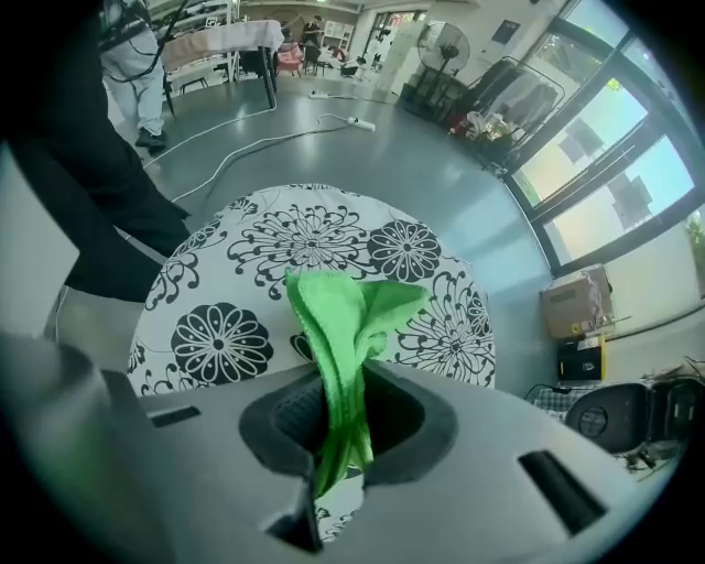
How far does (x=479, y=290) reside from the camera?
0.619ft

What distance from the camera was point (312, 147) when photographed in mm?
835

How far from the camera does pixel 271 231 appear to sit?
0.154 metres

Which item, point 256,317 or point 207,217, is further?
point 207,217

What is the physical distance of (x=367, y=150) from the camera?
95.2cm

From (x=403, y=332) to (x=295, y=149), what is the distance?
1105mm

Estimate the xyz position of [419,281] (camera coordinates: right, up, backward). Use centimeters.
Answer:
(7.5, -0.3, -17.7)

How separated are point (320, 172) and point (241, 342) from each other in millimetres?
901

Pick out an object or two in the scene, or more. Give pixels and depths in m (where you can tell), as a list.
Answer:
- seat [221,342]: 0.113 m
- cloth [347,318]

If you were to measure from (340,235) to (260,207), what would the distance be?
0.094 meters

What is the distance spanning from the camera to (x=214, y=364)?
104 millimetres

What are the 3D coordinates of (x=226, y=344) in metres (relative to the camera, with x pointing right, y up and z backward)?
(-0.104, -0.054, -0.113)

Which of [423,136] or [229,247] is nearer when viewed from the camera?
[229,247]

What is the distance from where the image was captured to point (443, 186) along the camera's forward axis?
1056mm

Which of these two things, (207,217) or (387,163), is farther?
(387,163)

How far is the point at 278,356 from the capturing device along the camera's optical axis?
126 millimetres

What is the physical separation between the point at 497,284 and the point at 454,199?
2.217 ft

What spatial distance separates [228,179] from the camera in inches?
25.01
